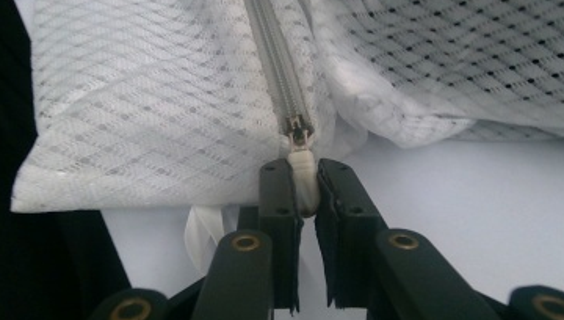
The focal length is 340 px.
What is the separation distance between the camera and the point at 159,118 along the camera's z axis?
0.379 feet

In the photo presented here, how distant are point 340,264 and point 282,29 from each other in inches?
3.64

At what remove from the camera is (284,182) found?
0.297 ft

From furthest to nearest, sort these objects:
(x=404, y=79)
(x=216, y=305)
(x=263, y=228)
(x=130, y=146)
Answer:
(x=404, y=79)
(x=130, y=146)
(x=263, y=228)
(x=216, y=305)

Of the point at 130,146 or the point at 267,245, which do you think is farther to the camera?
the point at 130,146

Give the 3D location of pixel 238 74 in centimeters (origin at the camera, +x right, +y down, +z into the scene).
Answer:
(-1.7, -3.3, 13.1)

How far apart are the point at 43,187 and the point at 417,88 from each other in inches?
5.72

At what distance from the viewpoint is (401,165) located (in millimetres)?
164

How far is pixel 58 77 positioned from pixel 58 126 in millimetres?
24

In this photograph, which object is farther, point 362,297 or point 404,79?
point 404,79

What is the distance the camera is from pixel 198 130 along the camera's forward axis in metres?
0.12

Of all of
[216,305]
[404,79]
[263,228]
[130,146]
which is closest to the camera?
[216,305]

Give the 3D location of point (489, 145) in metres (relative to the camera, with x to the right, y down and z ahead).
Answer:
(0.107, -0.008, 0.177)

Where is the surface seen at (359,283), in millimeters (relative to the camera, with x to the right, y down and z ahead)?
(18, 29, 80)

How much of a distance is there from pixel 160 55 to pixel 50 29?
42 mm

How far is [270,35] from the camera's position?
0.434 feet

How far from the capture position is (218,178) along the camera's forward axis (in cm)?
12.0

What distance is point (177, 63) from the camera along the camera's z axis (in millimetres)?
133

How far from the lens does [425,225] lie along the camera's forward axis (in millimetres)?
152

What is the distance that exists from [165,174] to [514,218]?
15.7 centimetres

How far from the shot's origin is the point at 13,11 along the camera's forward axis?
220mm

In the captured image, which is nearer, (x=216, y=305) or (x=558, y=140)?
(x=216, y=305)

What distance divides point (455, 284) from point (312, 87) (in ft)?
0.28
